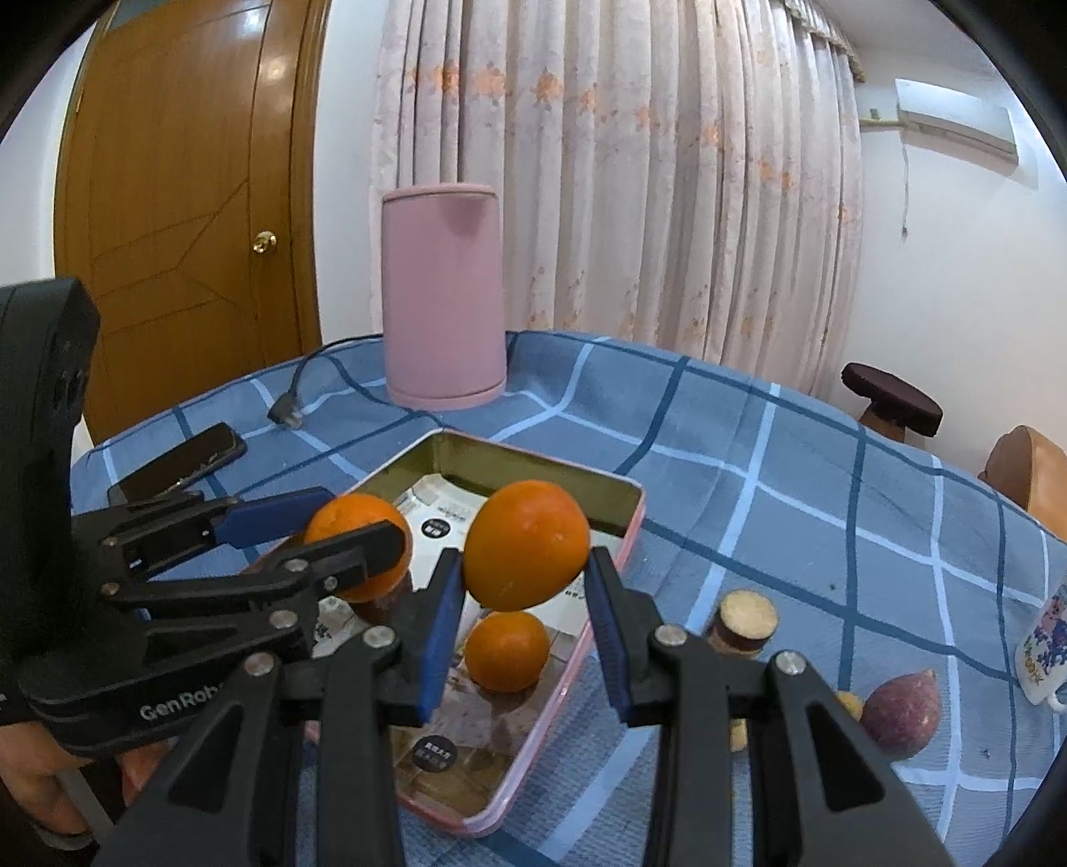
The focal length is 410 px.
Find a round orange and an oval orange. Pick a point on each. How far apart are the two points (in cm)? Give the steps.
Round orange: at (527, 537), depth ≈ 10.4 cm
Oval orange: at (505, 651), depth ≈ 15.1 cm
Difference in the image plane ≈ 5.8 cm
Depth difference = 15.1 − 10.4 = 4.7 cm
Total distance = √(difference in the image plane² + depth difference²) = √(5.8² + 4.7²) = 7.5 cm
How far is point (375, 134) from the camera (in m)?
0.661
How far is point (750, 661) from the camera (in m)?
0.069
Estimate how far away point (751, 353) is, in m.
1.531
